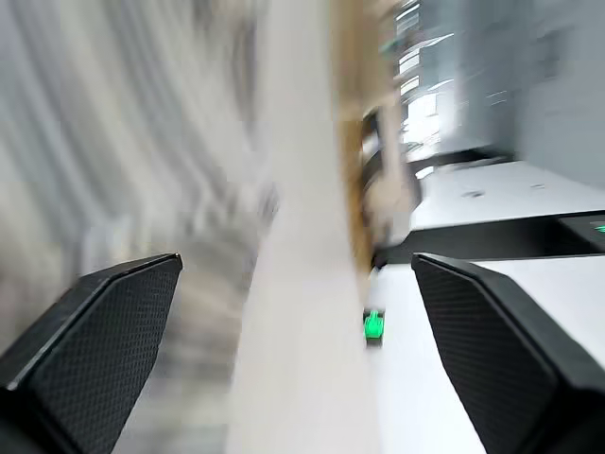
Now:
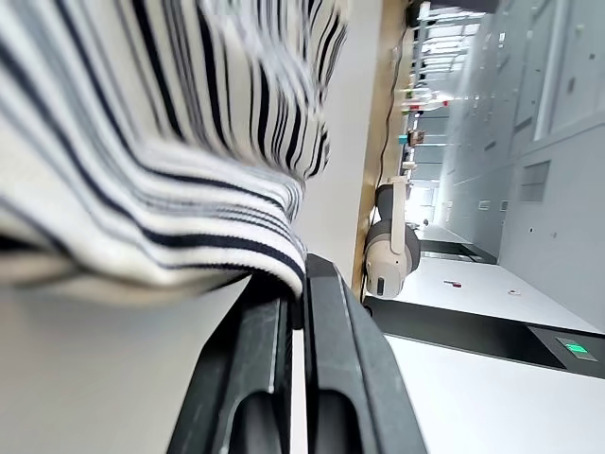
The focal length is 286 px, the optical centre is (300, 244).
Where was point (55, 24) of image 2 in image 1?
out of view
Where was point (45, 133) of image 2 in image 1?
out of view
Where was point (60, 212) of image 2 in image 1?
out of view
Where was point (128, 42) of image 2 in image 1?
out of view
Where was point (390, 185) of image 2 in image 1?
[379, 108]
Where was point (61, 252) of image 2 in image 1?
out of view
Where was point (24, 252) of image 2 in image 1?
out of view
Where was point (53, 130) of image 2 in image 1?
out of view
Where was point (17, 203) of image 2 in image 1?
out of view
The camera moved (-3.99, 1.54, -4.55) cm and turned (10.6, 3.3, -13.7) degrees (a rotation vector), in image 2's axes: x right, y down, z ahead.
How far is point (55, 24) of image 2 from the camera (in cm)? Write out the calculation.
Match in image 1: out of view, so can't triangulate
Depth by eye ≈ 6.1 cm
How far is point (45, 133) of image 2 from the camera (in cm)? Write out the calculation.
Match in image 1: out of view, so can't triangulate
Depth by eye ≈ 6.4 cm
